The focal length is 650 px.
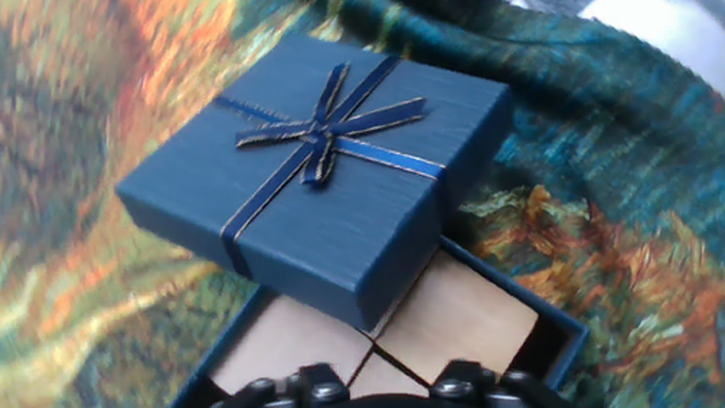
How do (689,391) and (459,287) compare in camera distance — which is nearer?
(459,287)

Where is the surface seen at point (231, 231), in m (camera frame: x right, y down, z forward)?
(-0.061, 0.013, 0.307)

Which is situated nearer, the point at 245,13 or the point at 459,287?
the point at 459,287

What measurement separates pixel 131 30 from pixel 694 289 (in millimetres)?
396

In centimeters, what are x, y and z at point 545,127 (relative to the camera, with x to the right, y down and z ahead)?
(11.7, -4.9, 40.8)

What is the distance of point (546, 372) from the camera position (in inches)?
12.21

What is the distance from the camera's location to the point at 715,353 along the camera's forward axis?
0.364 metres

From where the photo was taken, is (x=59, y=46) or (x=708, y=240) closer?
(x=708, y=240)

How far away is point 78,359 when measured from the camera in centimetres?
39.2

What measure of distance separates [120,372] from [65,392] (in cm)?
3.2

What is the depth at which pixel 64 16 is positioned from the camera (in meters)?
0.455

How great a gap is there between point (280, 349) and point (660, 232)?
0.773 ft

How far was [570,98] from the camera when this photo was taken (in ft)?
1.284

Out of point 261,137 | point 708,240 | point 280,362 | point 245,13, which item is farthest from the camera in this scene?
point 245,13

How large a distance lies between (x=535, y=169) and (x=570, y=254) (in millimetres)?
57

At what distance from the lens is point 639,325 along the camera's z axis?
370 mm

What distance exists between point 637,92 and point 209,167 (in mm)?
250

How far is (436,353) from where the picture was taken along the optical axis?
0.317m

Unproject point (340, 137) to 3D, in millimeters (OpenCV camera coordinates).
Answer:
(-11, -34, 336)

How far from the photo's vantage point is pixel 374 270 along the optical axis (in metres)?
0.279

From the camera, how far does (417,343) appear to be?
0.319 metres

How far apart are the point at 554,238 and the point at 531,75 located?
0.327 ft

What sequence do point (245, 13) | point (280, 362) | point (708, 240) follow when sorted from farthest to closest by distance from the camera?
point (245, 13)
point (708, 240)
point (280, 362)
